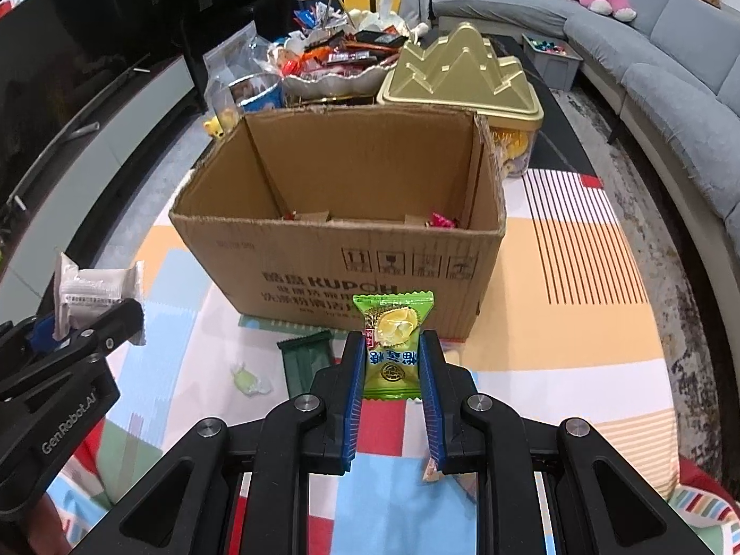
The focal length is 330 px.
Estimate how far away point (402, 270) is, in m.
0.207
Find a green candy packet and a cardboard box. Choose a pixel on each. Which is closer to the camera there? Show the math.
Green candy packet: pixel (393, 316), depth ≈ 11.7 cm
Cardboard box: pixel (376, 168), depth ≈ 32.6 cm
Compare the depths: 11.7 < 32.6
Closer to the camera: green candy packet
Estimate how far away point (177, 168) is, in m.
1.231
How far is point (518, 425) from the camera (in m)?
0.064
